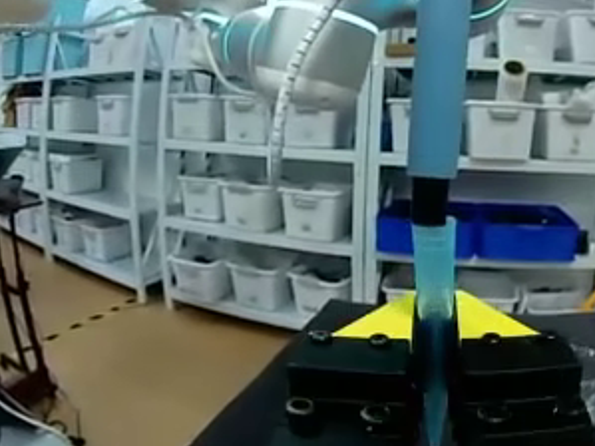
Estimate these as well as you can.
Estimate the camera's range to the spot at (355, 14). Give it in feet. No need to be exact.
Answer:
approximately 1 foot
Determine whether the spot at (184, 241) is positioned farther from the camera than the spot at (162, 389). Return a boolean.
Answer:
true
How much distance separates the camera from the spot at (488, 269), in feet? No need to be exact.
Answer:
approximately 6 feet
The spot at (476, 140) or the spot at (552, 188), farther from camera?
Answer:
the spot at (552, 188)
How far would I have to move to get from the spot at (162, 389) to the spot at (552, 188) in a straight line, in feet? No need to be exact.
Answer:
approximately 7 feet
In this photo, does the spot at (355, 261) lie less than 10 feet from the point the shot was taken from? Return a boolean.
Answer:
true
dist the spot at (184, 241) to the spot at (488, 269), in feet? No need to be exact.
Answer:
approximately 6 feet
